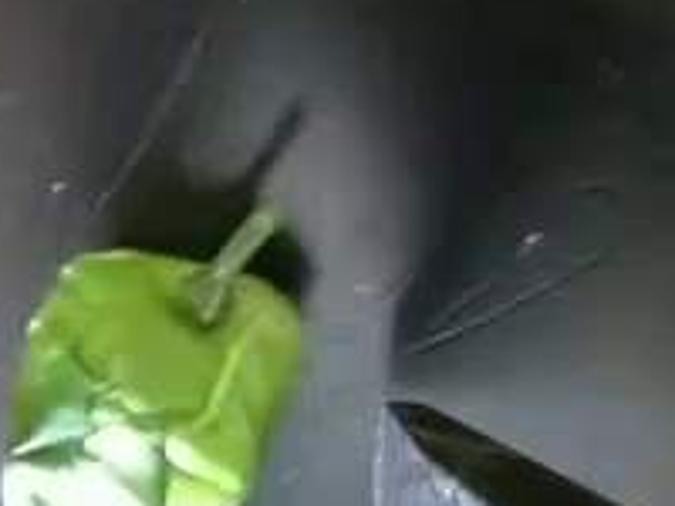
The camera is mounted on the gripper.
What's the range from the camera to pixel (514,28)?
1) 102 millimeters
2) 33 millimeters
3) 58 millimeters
1)
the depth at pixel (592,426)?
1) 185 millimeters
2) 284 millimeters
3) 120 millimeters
3)
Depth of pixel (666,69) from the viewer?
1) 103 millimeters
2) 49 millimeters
1)
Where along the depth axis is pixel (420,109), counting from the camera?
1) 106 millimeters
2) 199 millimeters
1)
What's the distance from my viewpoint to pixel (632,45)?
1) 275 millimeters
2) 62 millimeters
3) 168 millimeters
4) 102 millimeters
4)
